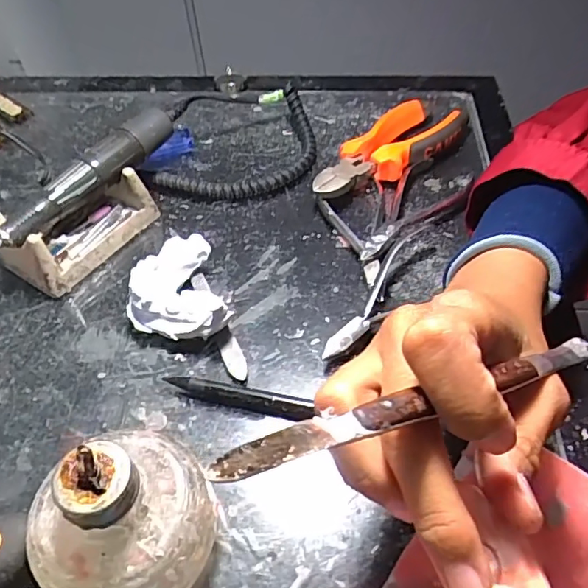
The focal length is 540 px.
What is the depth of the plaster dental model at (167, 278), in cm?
33.8
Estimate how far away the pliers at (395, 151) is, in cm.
42.9
